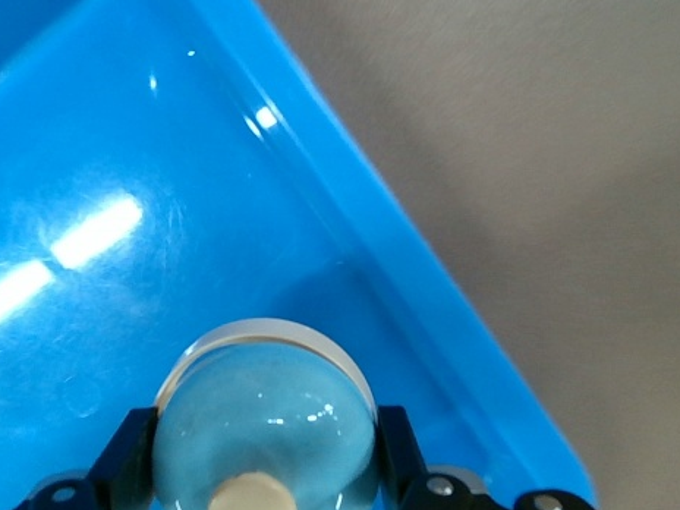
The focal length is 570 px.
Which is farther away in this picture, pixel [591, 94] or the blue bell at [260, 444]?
Pixel [591, 94].
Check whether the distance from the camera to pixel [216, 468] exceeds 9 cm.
Yes.
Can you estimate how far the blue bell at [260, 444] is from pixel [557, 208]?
Around 12.0 cm.
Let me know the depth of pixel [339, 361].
Around 14.9 cm.
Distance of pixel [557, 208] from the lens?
Around 18.6 cm.
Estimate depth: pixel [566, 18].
Around 17.4 cm.
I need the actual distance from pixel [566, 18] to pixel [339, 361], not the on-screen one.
Around 12.5 cm.
